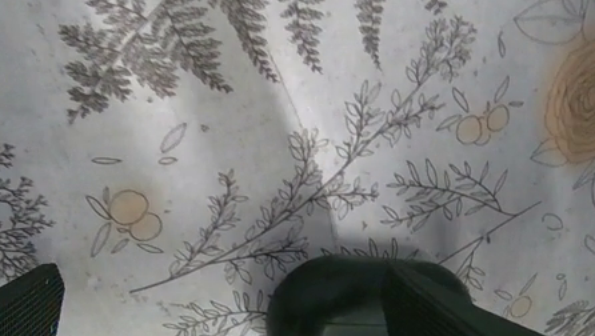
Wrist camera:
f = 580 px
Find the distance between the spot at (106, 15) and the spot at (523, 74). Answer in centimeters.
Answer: Around 12.5 centimeters, point to point.
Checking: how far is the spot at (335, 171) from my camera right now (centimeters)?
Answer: Looks like 16.9 centimeters.
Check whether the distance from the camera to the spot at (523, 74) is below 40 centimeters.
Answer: Yep.
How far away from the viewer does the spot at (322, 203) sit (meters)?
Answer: Close to 0.170 meters.
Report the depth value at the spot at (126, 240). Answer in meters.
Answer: Estimated at 0.149 meters.
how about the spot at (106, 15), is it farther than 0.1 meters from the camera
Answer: Yep.
